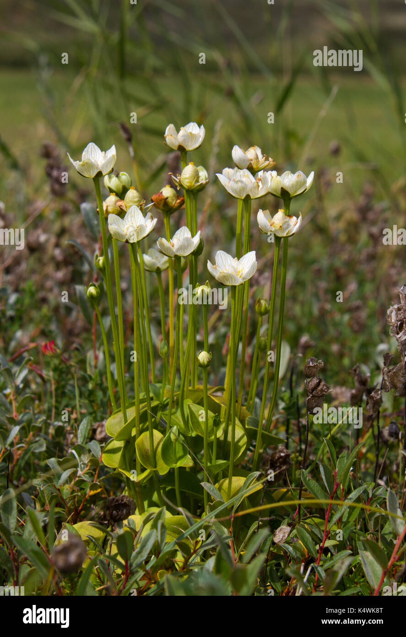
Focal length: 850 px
Can you tell how far the brown seed pod at <69, 554> is from the camera? Report lengths in centimetres. Reply in plain English. From the viewpoint of this photo, the brown seed pod at <69, 554> is 33.6 cm away.
Give the depth of the red plant stem at <326, 531> relative to the camera. Report lengths in centimetres. Reply in plain English. The red plant stem at <326, 531> lies at roughly 42.1 cm from the camera.
how far apart the rounded basal leaf at <234, 486> and the slender flower stalk at <110, 297>
Report lengths in centimetres. Reply in plain English. From the rounded basal leaf at <234, 486> to the slender flower stalk at <110, 297> it is 11.3 cm.
In the actual world, the white flower at <245, 183> is how far from the red plant stem at <326, 531>? Report lengths in centimetres. Reply in plain English. As the crow flies, the white flower at <245, 183> to the red plant stem at <326, 531> is 17.5 cm.
Compute the norm of the vector from the brown seed pod at <69, 554> to point <92, 511>. Report lengths in centimetres. Reply in plain English. Measured point to point, the brown seed pod at <69, 554> and point <92, 511> are 13.4 cm apart.
